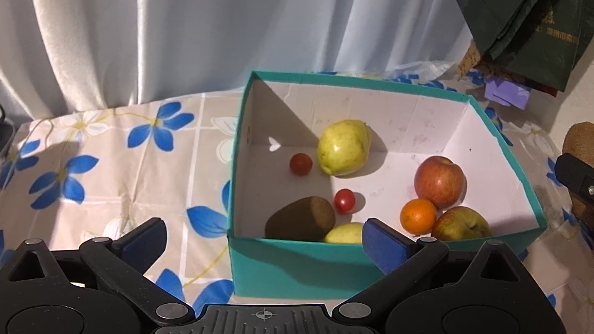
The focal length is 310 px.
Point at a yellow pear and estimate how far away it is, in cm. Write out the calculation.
Position in the image: (343, 146)
Opposite edges: (344, 120), (344, 176)
Span in pixels = 176 - 120 = 56 px
True span ~ 6.3 cm
Distance from the camera = focal length * true span / span in pixels = 310 * 6.3 / 56 = 34.9 cm
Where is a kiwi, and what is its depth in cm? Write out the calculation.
Position in the image: (300, 225)
Opposite edges: (271, 216), (335, 220)
Span in pixels = sqrt((335 - 271)**2 + (220 - 216)**2) = 64 px
True span ~ 6.2 cm
Distance from the camera = focal length * true span / span in pixels = 310 * 6.2 / 64 = 30.0 cm
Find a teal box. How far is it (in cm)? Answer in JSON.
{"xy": [295, 266], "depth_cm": 20.2}
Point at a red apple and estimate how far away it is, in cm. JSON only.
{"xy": [439, 181], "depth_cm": 30.3}
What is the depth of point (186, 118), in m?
0.434
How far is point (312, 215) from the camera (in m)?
0.282
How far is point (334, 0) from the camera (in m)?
0.448
